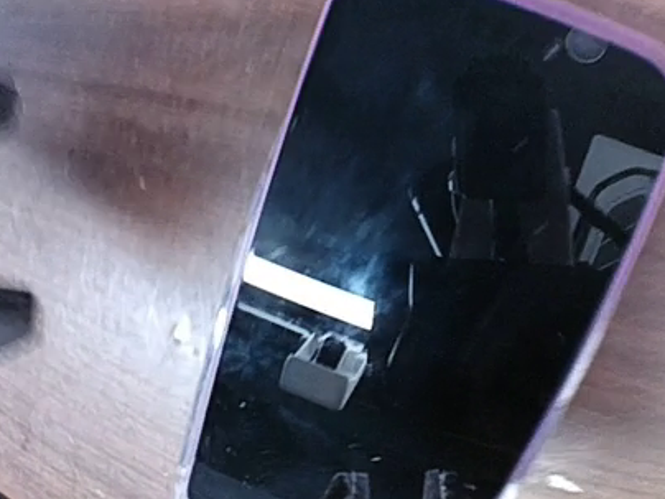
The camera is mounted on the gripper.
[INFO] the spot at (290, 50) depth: 12.3 centimetres
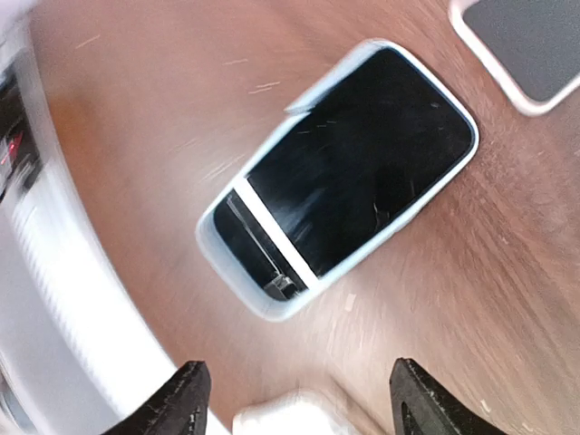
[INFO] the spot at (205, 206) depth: 18.6 centimetres
